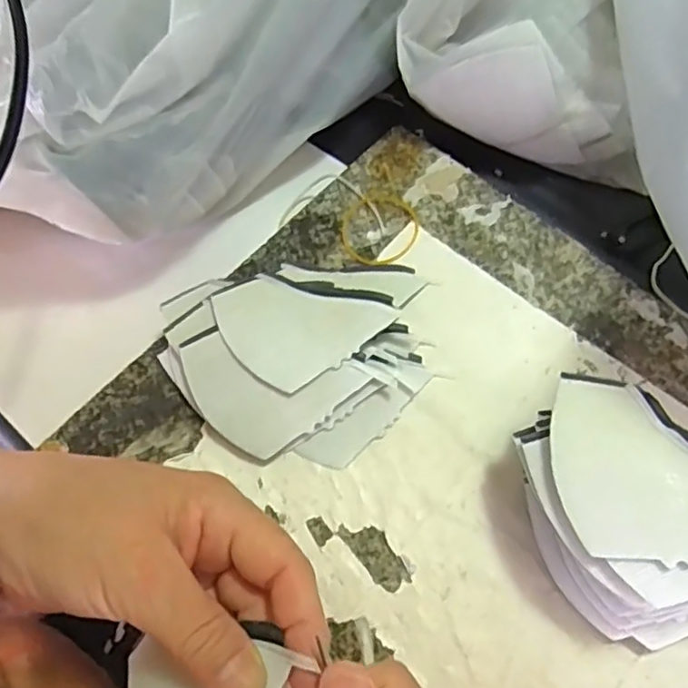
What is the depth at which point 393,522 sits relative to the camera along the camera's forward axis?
297mm

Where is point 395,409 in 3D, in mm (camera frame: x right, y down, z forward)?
(26, 34, 317)

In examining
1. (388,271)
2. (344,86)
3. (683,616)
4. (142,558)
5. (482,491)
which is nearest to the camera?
(142,558)

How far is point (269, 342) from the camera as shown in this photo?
314mm

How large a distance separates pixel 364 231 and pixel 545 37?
137 millimetres

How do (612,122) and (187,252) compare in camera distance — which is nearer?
(612,122)

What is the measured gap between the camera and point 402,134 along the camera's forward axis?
0.39 metres

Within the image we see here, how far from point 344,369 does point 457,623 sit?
0.13 metres

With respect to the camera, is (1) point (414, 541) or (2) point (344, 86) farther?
(2) point (344, 86)

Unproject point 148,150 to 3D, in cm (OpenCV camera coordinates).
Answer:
(-10.0, -9.9, 31.9)

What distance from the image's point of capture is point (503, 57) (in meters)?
0.32

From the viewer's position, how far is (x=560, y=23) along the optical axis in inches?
12.89

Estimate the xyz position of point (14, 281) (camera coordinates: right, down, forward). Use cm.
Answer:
(-21.0, -4.0, 39.8)

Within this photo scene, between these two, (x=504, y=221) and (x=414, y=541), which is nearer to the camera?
(x=414, y=541)

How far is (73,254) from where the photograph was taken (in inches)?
15.75

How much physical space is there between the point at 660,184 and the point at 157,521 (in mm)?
276

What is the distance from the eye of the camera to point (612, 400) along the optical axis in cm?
25.4

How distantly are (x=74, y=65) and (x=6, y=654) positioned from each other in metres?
0.30

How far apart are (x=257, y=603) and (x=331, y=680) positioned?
52 mm

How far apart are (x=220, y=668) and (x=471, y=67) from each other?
0.30m

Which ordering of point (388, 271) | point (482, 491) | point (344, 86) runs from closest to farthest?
point (482, 491), point (388, 271), point (344, 86)

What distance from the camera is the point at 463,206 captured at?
14.31 inches

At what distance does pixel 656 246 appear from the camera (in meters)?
0.37
